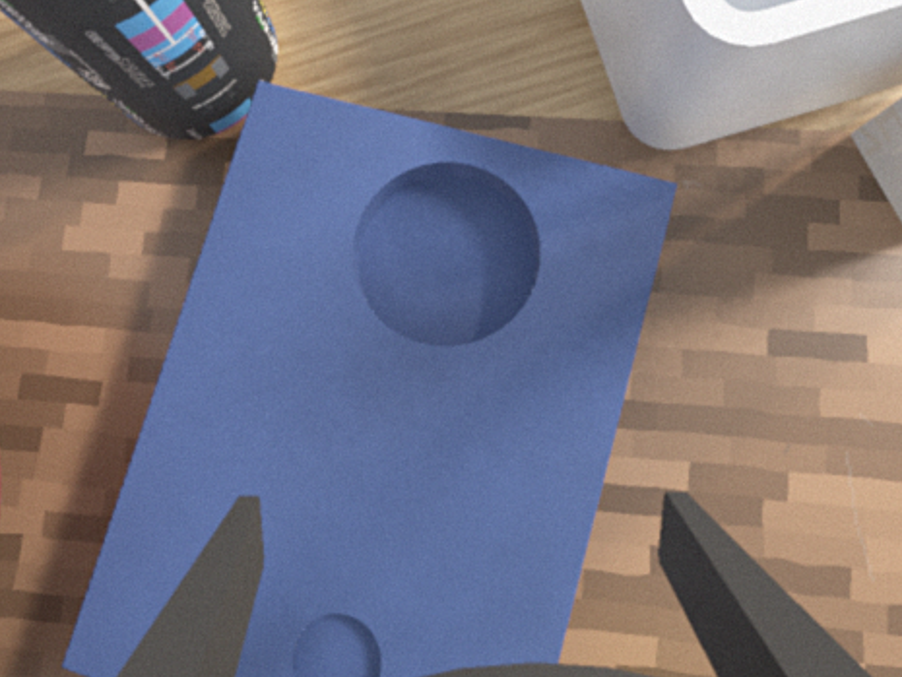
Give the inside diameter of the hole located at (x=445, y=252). 5.3 centimetres.
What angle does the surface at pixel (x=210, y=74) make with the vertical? 1 degree.
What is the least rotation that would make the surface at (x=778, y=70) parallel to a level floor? 90 degrees.
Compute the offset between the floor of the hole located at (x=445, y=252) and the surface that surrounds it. 1.4 centimetres.
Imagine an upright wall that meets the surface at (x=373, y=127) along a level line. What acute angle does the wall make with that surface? 90 degrees.
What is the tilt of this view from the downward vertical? 5 degrees.
